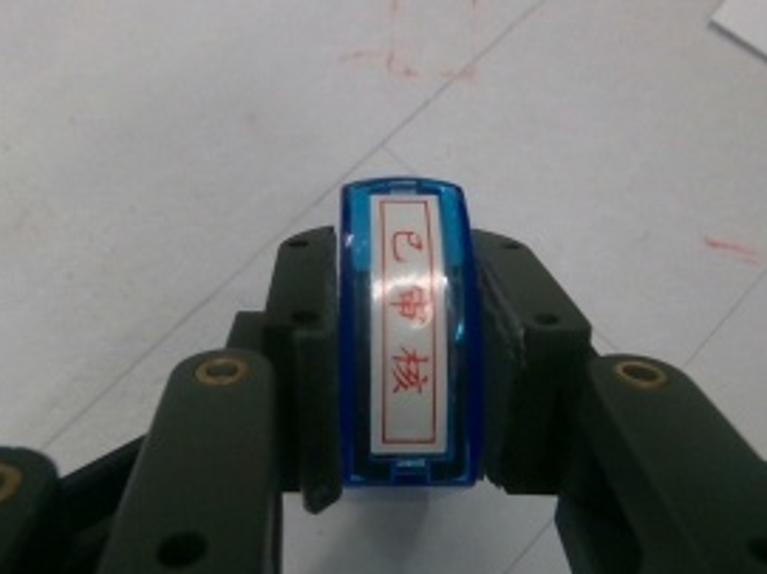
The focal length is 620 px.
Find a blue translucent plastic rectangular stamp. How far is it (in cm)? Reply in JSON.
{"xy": [408, 275], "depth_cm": 10.1}
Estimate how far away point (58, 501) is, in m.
0.063
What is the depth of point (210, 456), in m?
0.065
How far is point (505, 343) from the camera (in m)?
0.091
